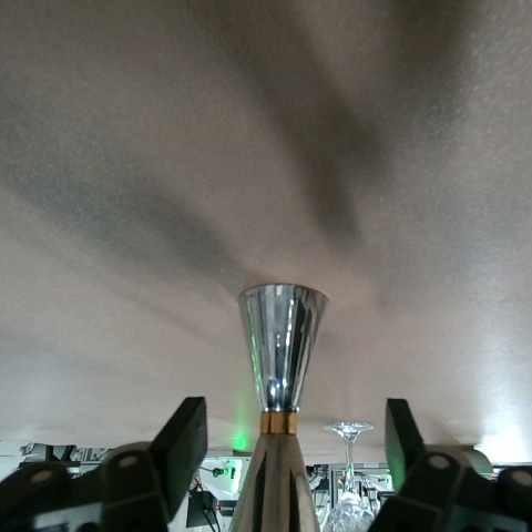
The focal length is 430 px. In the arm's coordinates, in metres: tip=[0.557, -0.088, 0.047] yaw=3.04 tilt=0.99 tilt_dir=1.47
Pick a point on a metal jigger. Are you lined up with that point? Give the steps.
Metal jigger: pixel (279, 313)
Going straight down, the gripper lands at: (294, 433)
Gap right in the image ≈ -0.005 m
Gap up in the image ≈ 0.012 m
Image right, in the arm's axes = (cos(yaw), sin(yaw)) = (cos(3.04), sin(3.04)) = (-0.995, 0.101)
Image up, in the arm's axes = (-sin(yaw), cos(yaw)) = (-0.101, -0.995)
Move = gap right × image right + gap up × image up = -0.005 × (-0.995, 0.101) + 0.012 × (-0.101, -0.995) = (0.004, -0.012) m
New position = tip + move = (0.557, -0.088) + (0.004, -0.012) = (0.561, -0.100) m
Distance to move = √(0.004² + (-0.012)²) = 0.013 m
Lined up (within 0.02 m)? 0.013 < 0.02, so yes
